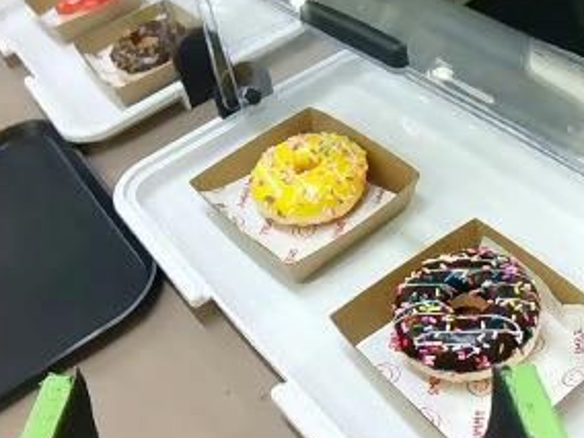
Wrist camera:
[request] The yellow donut at [307, 177] less wide than 0.2 meters?
[reply] Yep.
